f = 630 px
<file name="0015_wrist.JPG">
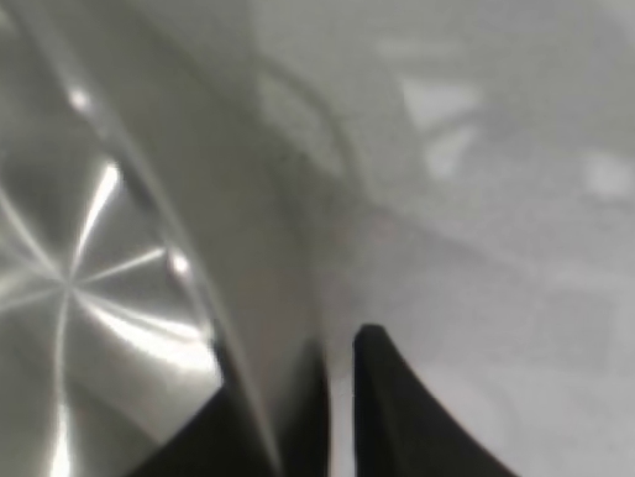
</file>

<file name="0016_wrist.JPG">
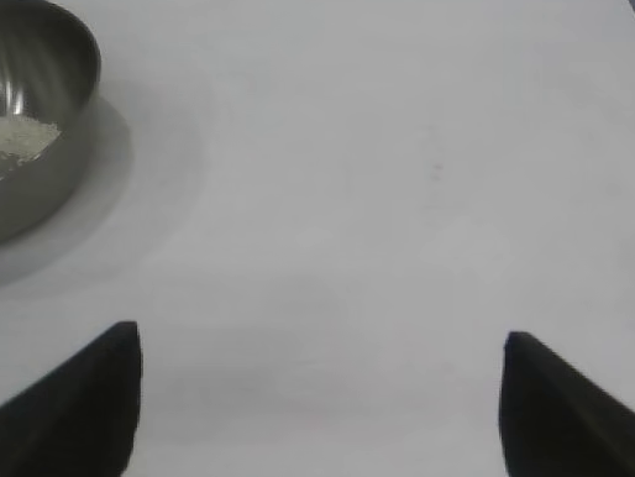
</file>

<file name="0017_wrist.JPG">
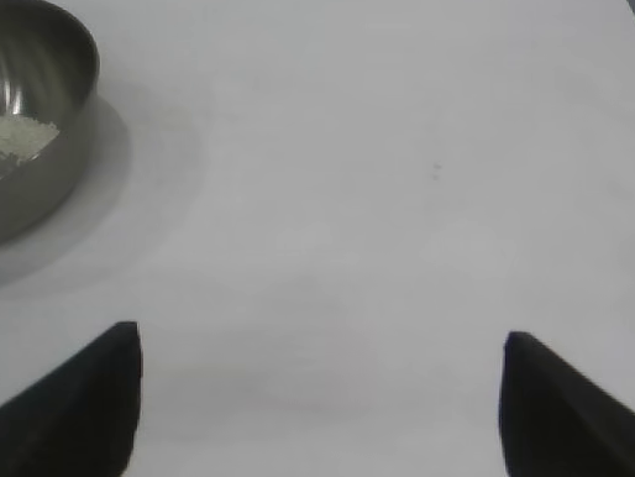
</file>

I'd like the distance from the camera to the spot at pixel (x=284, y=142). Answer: 19.9 inches
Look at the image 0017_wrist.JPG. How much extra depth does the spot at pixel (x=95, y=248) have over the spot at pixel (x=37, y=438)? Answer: 14.0 inches
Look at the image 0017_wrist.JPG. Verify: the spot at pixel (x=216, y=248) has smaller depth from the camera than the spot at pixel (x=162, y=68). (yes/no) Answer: yes
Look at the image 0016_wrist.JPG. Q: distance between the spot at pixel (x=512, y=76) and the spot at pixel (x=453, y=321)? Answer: 10.5 inches
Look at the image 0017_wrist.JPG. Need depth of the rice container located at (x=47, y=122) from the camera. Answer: 19.3 inches
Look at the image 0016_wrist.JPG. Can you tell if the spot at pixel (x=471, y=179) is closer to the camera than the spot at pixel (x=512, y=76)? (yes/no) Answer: yes
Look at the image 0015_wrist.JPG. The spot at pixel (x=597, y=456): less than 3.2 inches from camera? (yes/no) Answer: no
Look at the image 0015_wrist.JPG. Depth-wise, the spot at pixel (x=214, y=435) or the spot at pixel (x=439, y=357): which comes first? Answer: the spot at pixel (x=214, y=435)
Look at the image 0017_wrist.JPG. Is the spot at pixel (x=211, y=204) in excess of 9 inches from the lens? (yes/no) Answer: yes
